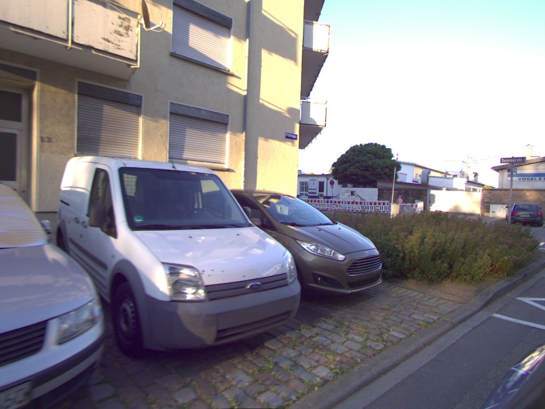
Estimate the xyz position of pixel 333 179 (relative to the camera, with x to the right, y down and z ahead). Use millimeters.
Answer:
(6601, -2604, 37193)

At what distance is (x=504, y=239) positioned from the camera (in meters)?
8.00

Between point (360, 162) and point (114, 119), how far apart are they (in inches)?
1227

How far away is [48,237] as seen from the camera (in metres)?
3.11

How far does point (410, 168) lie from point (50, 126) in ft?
180

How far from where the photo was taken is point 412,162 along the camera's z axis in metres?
54.3

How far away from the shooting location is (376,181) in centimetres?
3720

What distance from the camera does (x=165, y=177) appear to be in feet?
12.7

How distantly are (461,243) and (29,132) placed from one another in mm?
8968

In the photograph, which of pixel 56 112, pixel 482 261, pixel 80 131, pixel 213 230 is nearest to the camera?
pixel 213 230

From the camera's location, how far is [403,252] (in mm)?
6223

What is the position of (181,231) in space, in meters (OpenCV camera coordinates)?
(-0.89, 0.25, 3.24)

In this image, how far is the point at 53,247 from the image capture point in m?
2.61

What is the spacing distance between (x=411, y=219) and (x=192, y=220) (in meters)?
7.35

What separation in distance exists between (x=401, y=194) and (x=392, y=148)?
693 cm

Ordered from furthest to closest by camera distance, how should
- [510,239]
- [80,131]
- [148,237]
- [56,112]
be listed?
1. [510,239]
2. [80,131]
3. [56,112]
4. [148,237]

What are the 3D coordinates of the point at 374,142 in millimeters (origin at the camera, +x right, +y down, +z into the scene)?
(11302, -6648, 38566)

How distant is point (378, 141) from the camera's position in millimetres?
38393

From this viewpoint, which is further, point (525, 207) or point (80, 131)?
point (525, 207)

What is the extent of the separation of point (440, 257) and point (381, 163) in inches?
1201

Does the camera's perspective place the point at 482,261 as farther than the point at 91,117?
No

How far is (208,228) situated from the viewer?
349 centimetres
